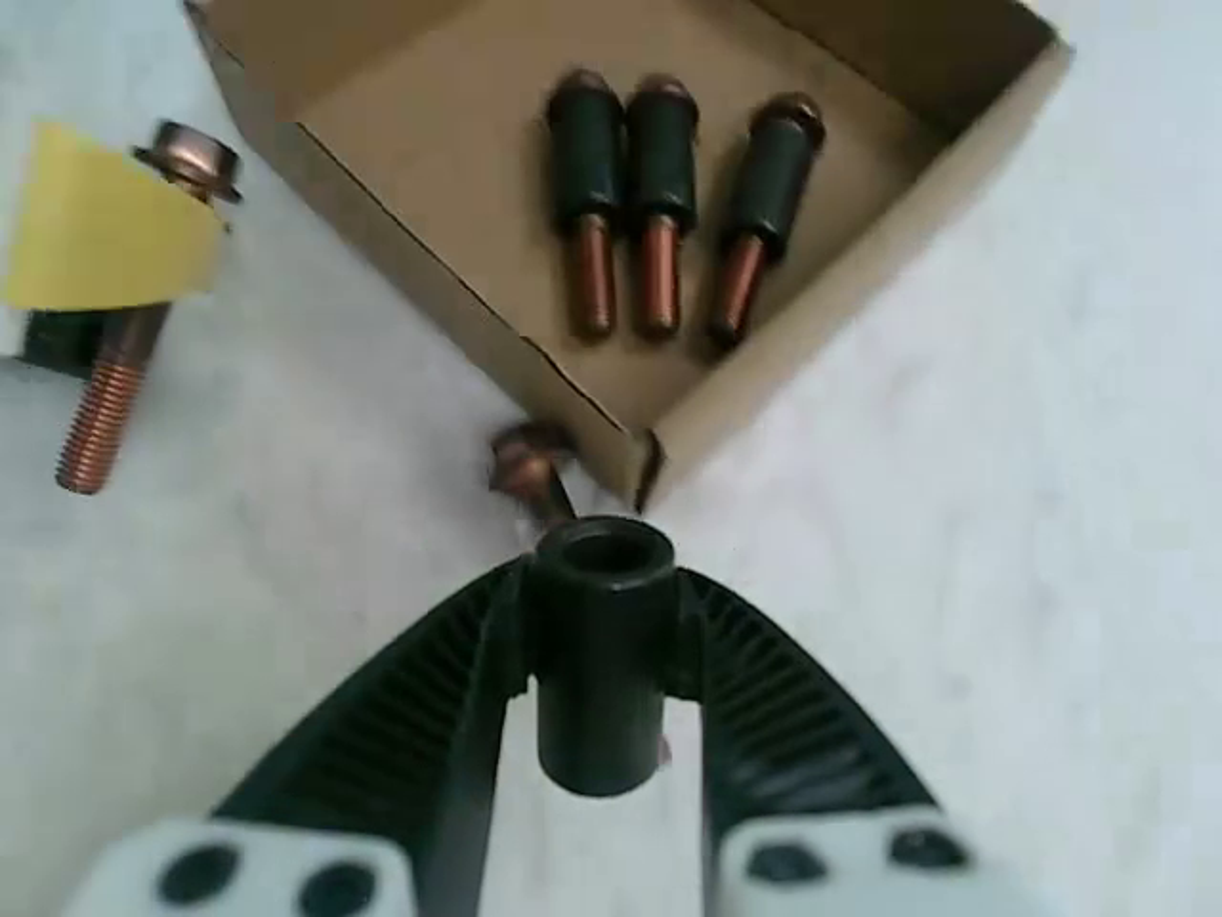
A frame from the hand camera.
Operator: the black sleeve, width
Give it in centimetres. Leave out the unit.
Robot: 1.8
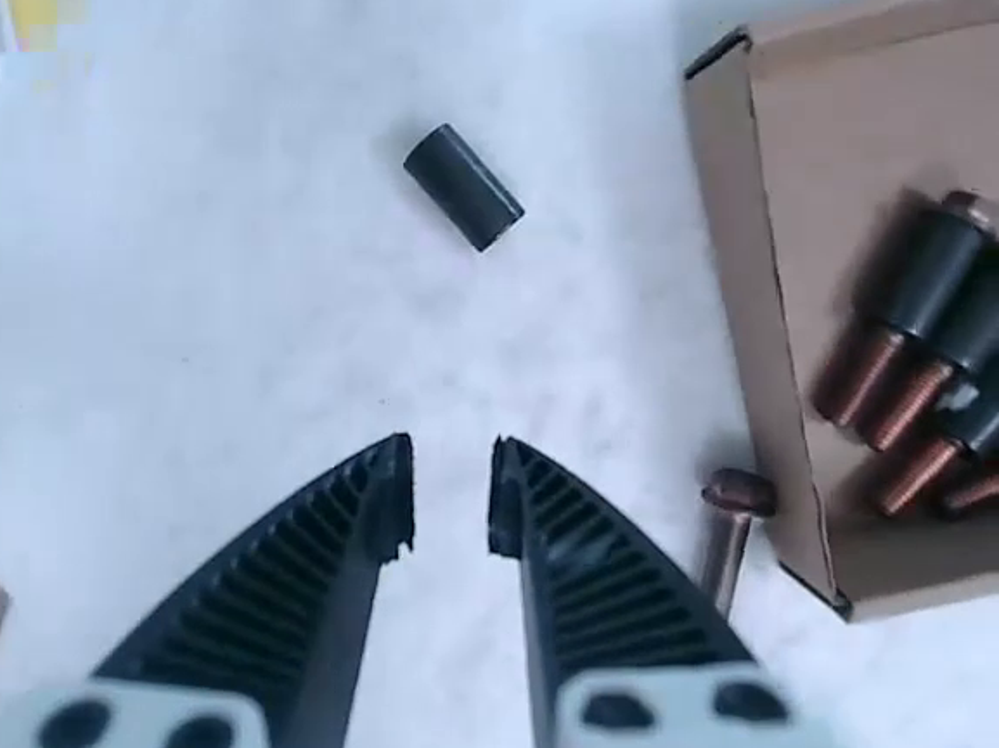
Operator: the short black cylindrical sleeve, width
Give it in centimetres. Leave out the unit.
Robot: 1.7
